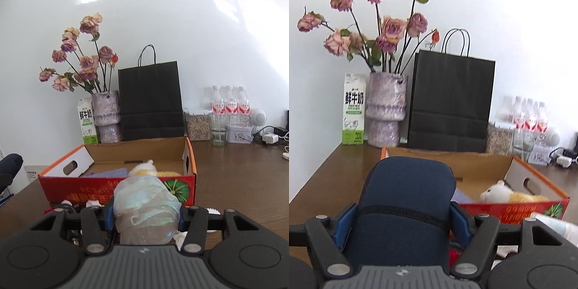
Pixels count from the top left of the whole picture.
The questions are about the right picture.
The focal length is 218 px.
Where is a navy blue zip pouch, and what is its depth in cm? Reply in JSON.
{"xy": [405, 188], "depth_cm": 14.0}
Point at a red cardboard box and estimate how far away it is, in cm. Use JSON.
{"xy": [536, 180], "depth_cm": 39.7}
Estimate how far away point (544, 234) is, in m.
0.078
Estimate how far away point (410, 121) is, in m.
0.673
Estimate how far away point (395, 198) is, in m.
0.132
